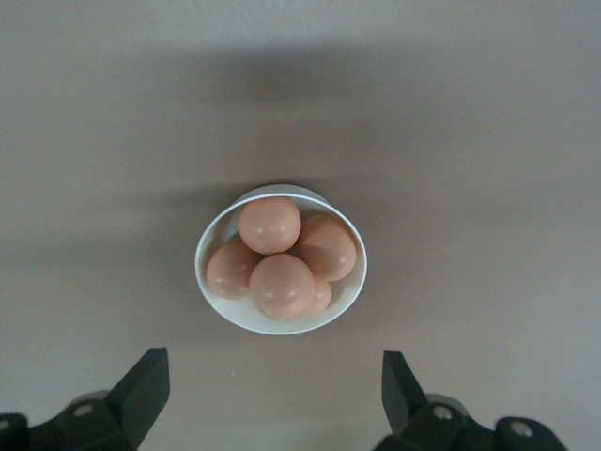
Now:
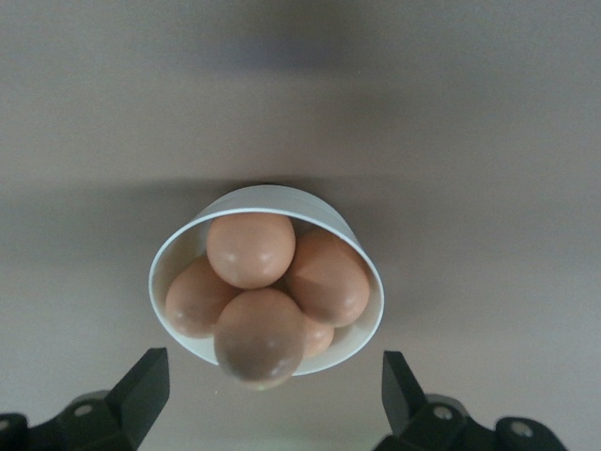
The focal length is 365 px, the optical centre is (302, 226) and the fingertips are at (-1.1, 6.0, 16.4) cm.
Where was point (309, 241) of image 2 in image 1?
[310, 221]
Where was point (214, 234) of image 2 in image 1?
[245, 215]
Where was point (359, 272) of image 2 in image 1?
[348, 239]
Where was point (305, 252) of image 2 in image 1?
[309, 228]
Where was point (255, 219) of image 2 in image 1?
[274, 202]
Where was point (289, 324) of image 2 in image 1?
[302, 278]
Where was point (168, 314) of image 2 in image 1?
[209, 282]
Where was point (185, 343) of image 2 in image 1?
[220, 308]
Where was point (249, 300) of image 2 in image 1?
[272, 260]
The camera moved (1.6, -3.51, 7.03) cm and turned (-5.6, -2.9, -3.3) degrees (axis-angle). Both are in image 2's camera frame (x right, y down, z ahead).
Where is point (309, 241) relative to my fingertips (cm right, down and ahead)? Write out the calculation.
In image 1: (310, 221)
Lens distortion: small
Corrected for the turn = (310, 221) rotated by (5.6, 2.9, 3.3) degrees = (330, 186)
Disparity in y = 186 − 241 = -55 px
Pixels from centre = 186 − 226 = -40 px
Depth = (focal length × move down − pixels from centre × move ahead) ÷ disparity = (365 × (-3.51) − (-40) × 7.03) ÷ (-55) = (-1281.15 − (-281.2)) ÷ (-55) = -999.95 ÷ (-55) = 18.2 cm
Right of the camera = (x − centre x) × depth ÷ focal length = (309 − 302) × 18.2 ÷ 365 = 0.3 cm
Down from the camera = (y − centre y) × depth ÷ focal length = (241 − 226) × 18.2 ÷ 365 = 0.7 cm
From the fingertips = (right, down, depth) − fingertips = (0.3, 0.7, 18.2) − (-1.1, 6.0, 16.4) = (1.4, -5.3, 1.8) cm
Would closing now pinch that exact spot? no
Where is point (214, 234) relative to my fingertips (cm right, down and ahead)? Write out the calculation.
In image 1: (245, 215)
Lens distortion: small
Corrected for the turn = (245, 215) rotated by (5.6, 2.9, 3.3) degrees = (265, 177)
Disparity in y = 177 − 234 = -57 px
Pixels from centre = 177 − 226 = -49 px
Depth = (focal length × move down − pixels from centre × move ahead) ÷ disparity = (365 × (-3.51) − (-49) × 7.03) ÷ (-57) = (-1281.15 − (-344.47)) ÷ (-57) = -936.68 ÷ (-57) = 16.4 cm
Right of the camera = (x − centre x) × depth ÷ focal length = (214 − 302) × 16.4 ÷ 365 = -4.0 cm
Down from the camera = (y − centre y) × depth ÷ focal length = (234 − 226) × 16.4 ÷ 365 = 0.4 cm
From the fingertips = (right, down, depth) − fingertips = (-4.0, 0.4, 16.4) − (-1.1, 6.0, 16.4) = (-2.9, -5.6, 0.0) cm
Would closing now pinch that exact spot? no
